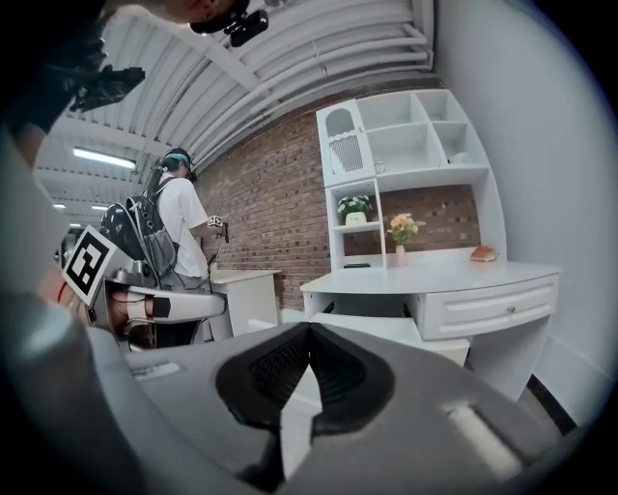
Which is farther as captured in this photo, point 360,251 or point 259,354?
point 360,251

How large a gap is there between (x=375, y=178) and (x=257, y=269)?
133.5 centimetres

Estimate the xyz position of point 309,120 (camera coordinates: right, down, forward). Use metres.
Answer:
(-0.006, -1.348, 1.260)

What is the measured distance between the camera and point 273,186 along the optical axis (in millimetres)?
1409

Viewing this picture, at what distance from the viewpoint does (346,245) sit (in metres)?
1.087

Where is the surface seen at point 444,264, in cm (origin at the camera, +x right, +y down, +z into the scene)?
(74.4, 9.2, 63.8)

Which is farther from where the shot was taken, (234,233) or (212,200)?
(212,200)

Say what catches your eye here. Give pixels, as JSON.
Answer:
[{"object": "backpack", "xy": [156, 246]}]

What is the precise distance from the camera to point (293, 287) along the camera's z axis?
4.255 ft

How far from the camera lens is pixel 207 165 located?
2094 mm

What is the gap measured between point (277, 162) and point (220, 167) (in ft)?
3.870

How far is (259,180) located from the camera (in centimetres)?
150.0

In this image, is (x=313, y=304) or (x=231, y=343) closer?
(x=231, y=343)

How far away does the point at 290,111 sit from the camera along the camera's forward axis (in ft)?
4.501

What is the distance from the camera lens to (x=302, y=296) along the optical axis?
4.123 ft

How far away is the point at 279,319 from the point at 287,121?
2.175 meters

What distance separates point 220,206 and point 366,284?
207.7cm

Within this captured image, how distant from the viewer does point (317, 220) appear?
3.968 feet
